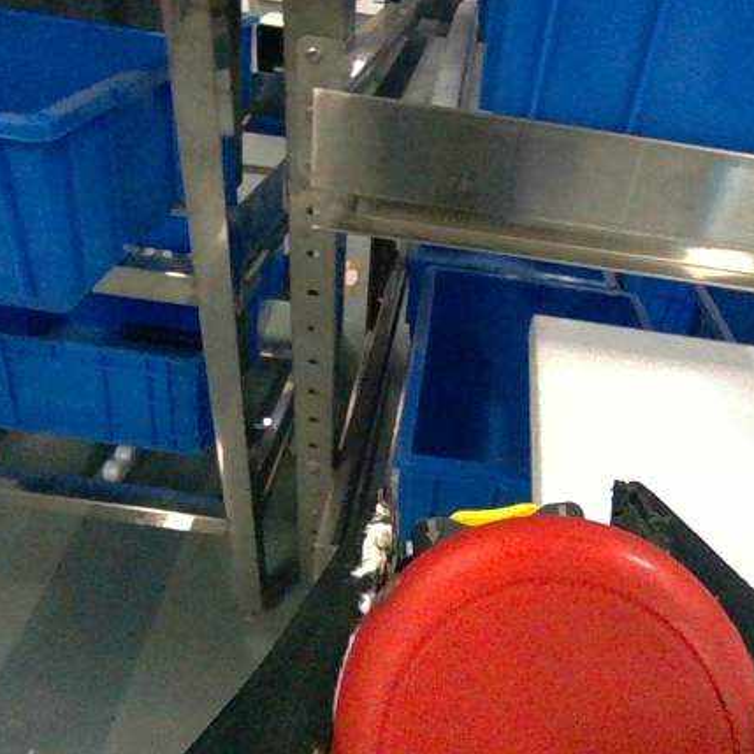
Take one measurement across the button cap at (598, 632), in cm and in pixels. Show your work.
Actual size ≈ 3.5 cm
Endpoints: (354, 632), (739, 632)
Size in pixels = 739 − 354 = 385 px
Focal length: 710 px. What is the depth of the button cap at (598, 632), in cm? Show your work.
Depth = focal length × actual size / size in pixels = 710 × 3.5 / 385 = 6.5 cm
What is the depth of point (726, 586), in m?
0.070
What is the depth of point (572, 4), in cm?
42.9
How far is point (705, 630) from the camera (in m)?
0.065
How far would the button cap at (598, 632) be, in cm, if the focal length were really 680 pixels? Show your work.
Depth = focal length × actual size / size in pixels = 680 × 3.5 / 385 = 6.2 cm
